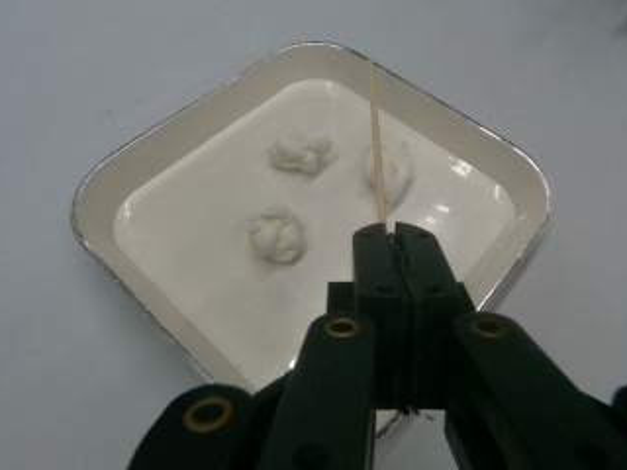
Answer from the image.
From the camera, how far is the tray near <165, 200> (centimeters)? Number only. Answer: 18.3
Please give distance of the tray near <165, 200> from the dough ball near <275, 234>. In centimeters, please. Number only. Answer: 5.8
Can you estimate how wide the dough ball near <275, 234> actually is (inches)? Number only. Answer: 0.8
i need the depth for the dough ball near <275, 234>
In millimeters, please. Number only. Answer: 161
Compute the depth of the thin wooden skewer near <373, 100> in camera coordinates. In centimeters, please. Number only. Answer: 21.1
